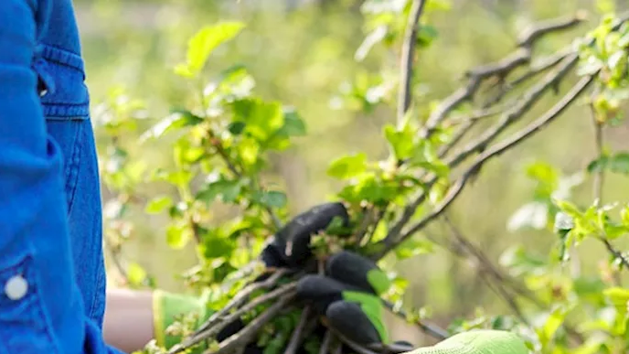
Query: Along the viewing direction, how far away is the thin brown branch at (488,157)?
Result: 139 centimetres.
